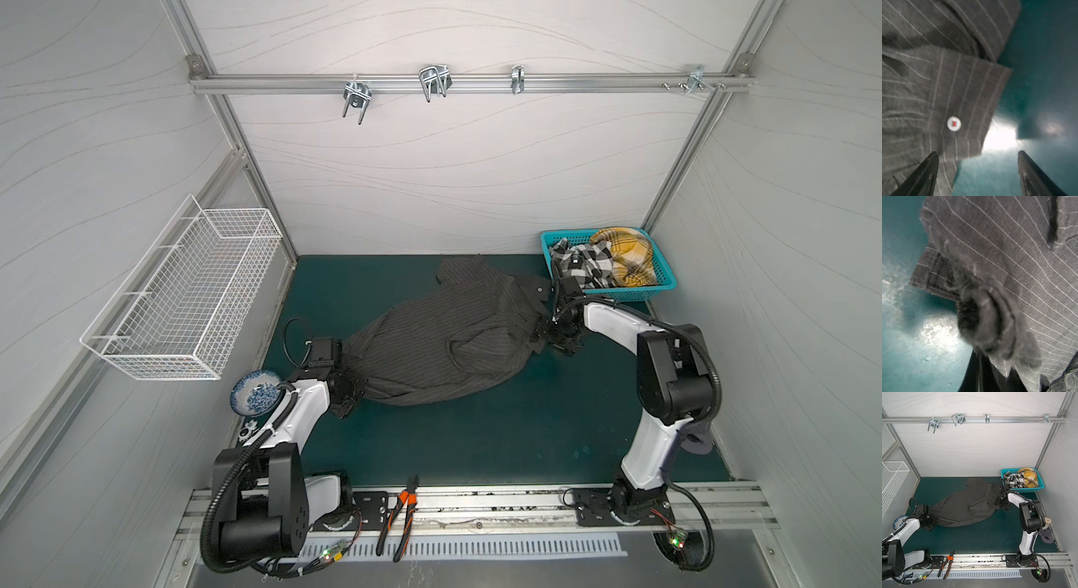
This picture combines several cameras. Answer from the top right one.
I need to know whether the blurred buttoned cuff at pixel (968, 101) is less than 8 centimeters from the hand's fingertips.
yes
